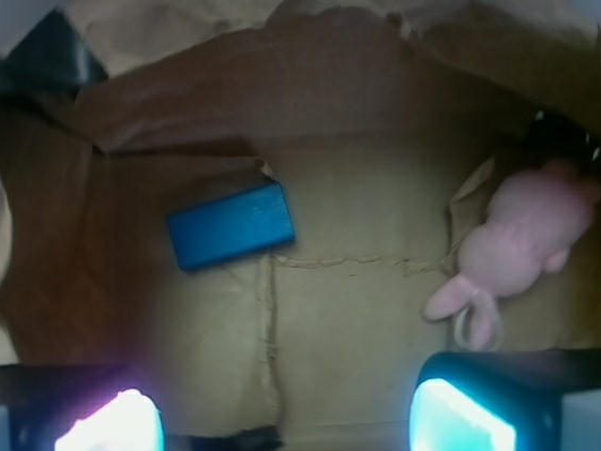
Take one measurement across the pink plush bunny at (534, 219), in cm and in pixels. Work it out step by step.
True size ≈ 9.6 cm
Opposite edges: (470, 317), (571, 165)
Apparent size = sqrt((571 - 470)^2 + (317 - 165)^2) = 182 px
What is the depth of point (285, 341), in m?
0.211
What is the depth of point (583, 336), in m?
0.202
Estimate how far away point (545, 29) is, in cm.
9.5
